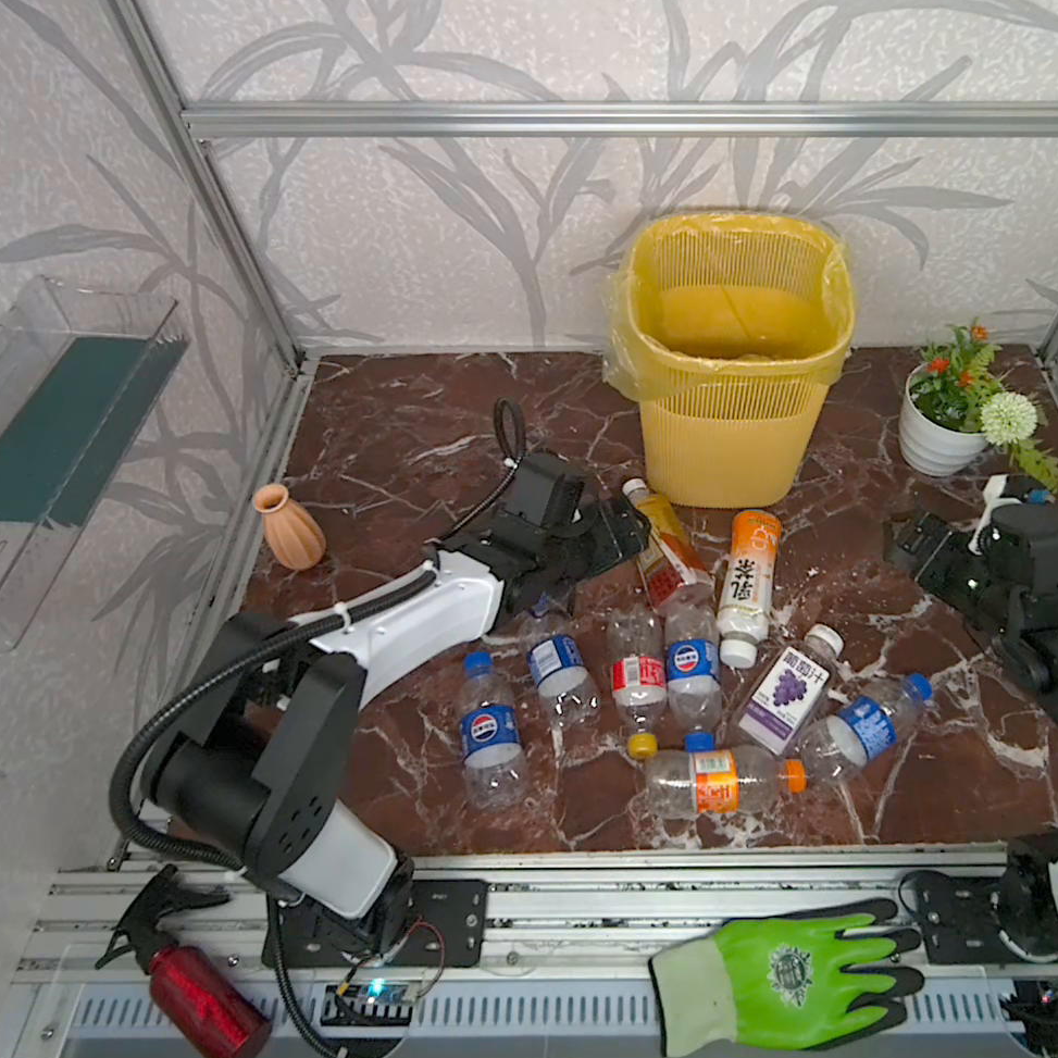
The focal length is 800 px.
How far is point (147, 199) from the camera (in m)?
0.930
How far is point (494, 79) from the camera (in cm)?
93.9
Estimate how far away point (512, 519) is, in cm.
71.2
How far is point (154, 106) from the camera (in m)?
0.918
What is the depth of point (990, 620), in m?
0.703
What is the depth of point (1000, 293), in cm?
120.3
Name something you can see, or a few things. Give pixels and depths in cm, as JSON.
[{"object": "white pot with flowers", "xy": [954, 409], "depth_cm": 105.5}, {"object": "small peach ribbed vase", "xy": [293, 535], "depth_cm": 93.7}]
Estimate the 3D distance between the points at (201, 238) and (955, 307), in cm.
106.9
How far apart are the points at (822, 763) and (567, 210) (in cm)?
74.8
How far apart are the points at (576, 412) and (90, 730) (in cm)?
67.2
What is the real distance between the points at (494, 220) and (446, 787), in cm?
70.7
